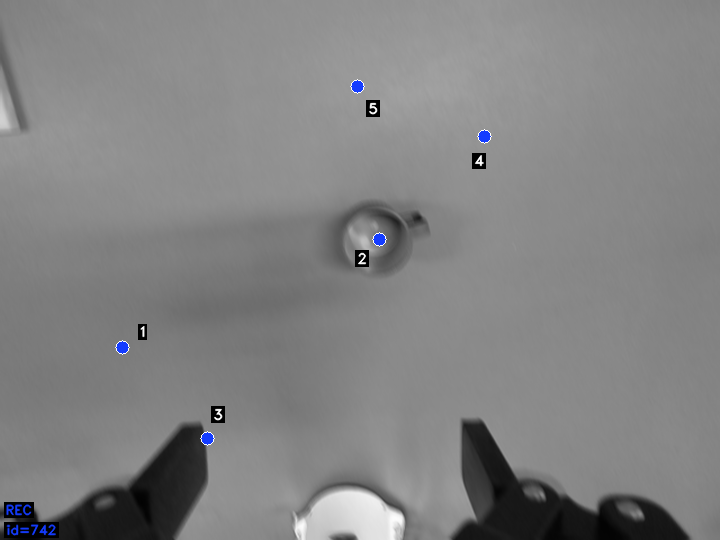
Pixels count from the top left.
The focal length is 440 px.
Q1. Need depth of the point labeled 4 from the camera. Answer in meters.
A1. 0.572 meters.

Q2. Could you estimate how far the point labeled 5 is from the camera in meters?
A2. 0.555 meters.

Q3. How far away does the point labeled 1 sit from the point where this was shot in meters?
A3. 0.662 meters.

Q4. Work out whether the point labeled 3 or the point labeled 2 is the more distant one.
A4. The point labeled 3.

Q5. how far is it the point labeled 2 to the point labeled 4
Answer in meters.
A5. 0.193 meters.

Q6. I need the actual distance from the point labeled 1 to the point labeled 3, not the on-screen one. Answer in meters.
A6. 0.200 meters.

